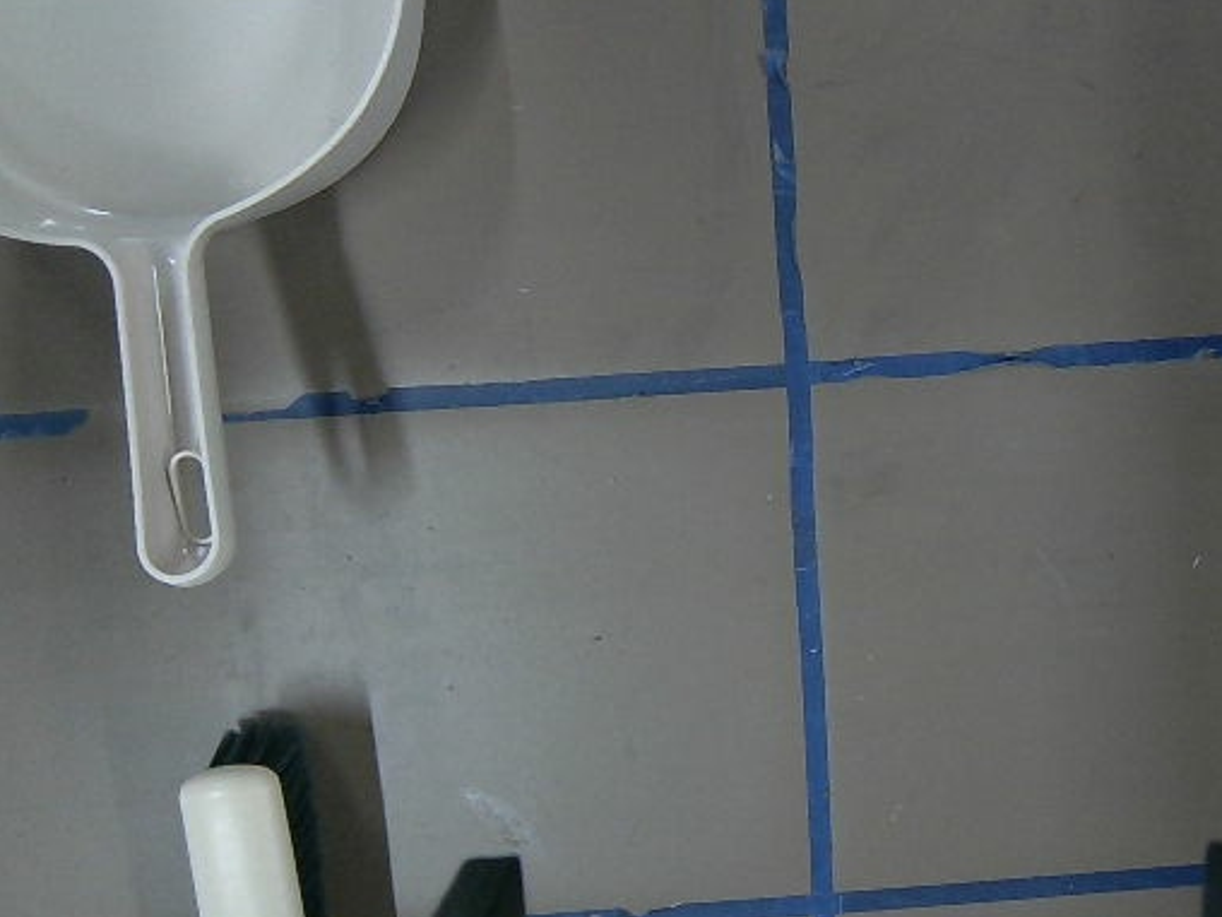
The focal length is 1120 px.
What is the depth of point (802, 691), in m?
0.49
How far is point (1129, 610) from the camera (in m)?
0.49
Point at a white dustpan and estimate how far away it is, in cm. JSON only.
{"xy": [208, 51], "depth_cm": 45.5}
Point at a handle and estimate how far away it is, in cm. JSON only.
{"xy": [181, 506], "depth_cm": 39.8}
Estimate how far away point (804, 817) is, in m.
0.50
